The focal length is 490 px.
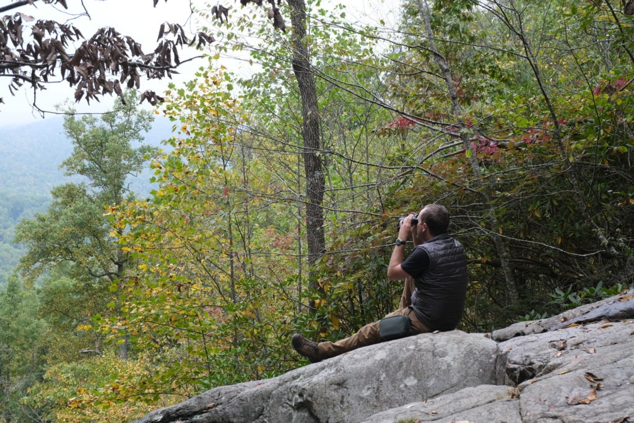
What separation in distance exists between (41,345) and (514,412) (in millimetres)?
34158

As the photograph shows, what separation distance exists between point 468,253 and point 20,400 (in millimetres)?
26562

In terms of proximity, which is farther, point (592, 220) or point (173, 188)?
point (173, 188)

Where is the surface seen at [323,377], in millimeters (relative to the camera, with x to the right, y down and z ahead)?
(56, 1420, 4215)

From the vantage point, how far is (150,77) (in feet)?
11.0

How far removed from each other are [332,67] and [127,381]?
5530 millimetres

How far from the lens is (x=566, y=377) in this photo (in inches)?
113

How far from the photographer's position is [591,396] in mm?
2545

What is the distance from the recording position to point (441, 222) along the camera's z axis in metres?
4.32

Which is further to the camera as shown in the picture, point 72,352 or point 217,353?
point 72,352

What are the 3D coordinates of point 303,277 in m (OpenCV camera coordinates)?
(-0.19, 0.95, 7.04)

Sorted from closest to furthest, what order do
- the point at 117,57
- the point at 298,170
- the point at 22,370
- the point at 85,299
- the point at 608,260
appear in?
the point at 117,57 → the point at 608,260 → the point at 298,170 → the point at 85,299 → the point at 22,370

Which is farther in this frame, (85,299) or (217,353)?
(85,299)

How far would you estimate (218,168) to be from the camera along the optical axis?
8453mm

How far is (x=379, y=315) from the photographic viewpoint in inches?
261

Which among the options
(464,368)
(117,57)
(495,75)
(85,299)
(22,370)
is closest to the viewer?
(117,57)

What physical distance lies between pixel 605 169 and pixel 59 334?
26014 mm

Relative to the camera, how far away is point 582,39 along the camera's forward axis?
8.79 meters

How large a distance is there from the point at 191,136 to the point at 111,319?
3.54m

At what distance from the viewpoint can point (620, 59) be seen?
20.0 feet

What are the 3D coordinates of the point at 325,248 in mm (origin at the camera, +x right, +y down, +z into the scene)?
(134, 546, 7359)

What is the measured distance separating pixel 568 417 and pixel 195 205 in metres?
6.68

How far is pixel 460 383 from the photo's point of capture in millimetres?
3604
